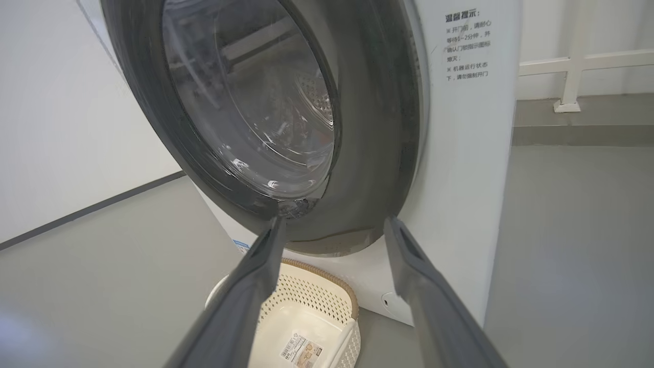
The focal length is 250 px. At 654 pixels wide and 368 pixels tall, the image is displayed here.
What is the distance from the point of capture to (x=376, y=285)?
394 mm

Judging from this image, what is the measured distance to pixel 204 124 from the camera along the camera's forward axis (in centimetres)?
41.2

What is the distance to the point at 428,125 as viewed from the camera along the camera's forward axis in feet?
0.687

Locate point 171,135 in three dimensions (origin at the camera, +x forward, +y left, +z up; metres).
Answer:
(0.426, 0.261, 0.083)

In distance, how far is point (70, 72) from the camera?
1.253 m

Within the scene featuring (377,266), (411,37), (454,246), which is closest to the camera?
(411,37)

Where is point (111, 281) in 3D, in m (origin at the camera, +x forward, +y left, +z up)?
(0.890, 0.776, -0.357)

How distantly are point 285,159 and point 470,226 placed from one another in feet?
0.792

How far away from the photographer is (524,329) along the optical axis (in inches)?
16.59

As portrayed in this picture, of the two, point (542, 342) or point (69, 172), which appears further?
point (69, 172)

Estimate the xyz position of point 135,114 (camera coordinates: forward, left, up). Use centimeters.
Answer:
(144.3, 110.6, 40.2)

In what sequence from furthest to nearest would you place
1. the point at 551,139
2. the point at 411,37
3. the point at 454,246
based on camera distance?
the point at 551,139 → the point at 454,246 → the point at 411,37

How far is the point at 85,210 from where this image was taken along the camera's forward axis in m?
1.545

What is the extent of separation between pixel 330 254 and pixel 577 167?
85.5 centimetres

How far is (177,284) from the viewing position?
78.0 cm

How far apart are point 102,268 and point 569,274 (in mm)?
1473

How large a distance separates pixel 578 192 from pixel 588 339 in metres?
0.430

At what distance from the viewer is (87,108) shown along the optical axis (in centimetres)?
134.5

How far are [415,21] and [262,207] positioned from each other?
0.320 metres

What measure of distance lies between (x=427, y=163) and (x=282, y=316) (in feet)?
1.672

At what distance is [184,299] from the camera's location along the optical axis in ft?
2.340

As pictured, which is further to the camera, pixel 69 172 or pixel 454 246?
pixel 69 172

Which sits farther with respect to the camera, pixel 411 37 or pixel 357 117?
pixel 357 117
